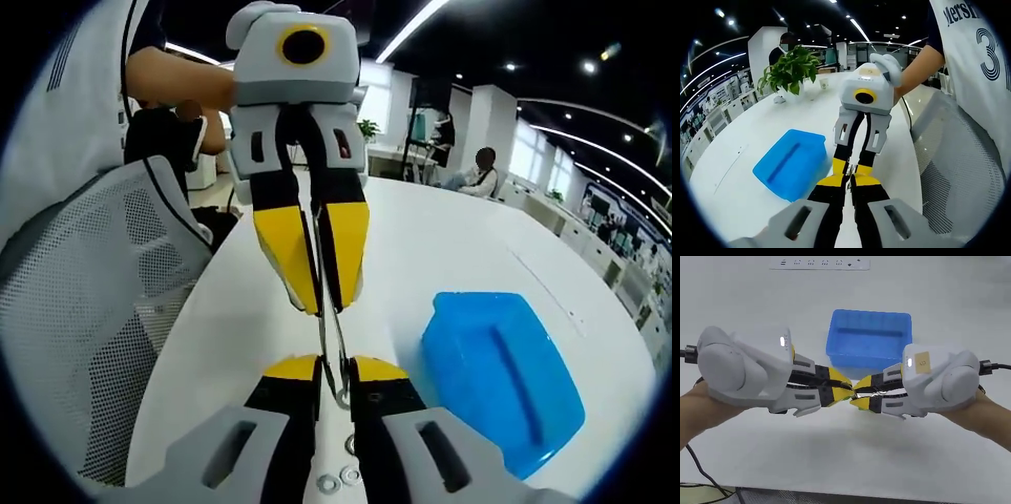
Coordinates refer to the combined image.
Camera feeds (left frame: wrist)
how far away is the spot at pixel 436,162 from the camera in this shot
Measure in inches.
78.4
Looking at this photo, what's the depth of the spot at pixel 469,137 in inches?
129.1
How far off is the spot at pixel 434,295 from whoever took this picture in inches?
10.0
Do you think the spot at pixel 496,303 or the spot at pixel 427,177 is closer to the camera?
spot at pixel 496,303
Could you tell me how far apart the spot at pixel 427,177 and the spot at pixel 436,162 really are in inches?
8.7
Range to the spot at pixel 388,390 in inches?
2.9
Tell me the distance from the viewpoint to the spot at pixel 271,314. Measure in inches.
8.0
